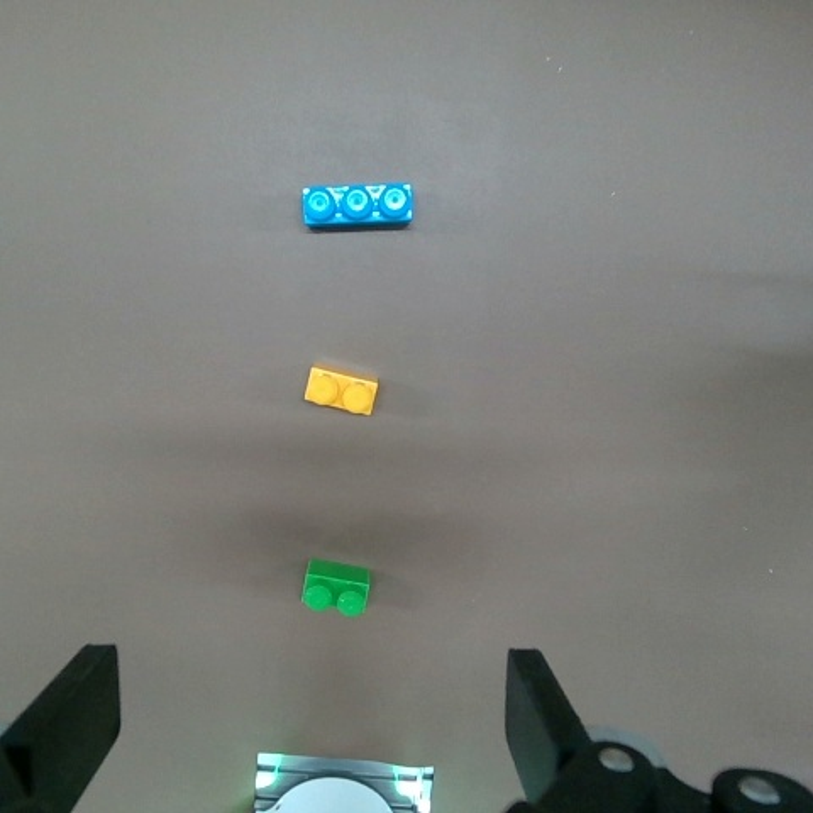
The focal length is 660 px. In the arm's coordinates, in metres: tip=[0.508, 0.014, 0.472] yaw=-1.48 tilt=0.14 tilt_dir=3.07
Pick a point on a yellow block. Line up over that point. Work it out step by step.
Yellow block: at (331, 388)
Spot straight below the gripper: (357, 365)
Error right in the picture ≈ -0.023 m
Error up in the picture ≈ -0.015 m
Picture right, in the arm's axes = (cos(yaw), sin(yaw)) = (cos(-1.48), sin(-1.48)) = (0.091, -0.996)
Picture up, in the arm's axes = (-sin(yaw), cos(yaw)) = (0.996, 0.091)
Move = error right · picture right + error up · picture up = -0.023 · (0.091, -0.996) + (-0.015) · (0.996, 0.091) = (-0.017, 0.022) m
Target = tip + move = (0.508, 0.014) + (-0.017, 0.022) = (0.491, 0.036) m
Length of the move = √((-0.017)² + 0.022²) = 0.028 m
Lined up before the move (within 0.02 m)? 0.028 ≥ 0.02, so no
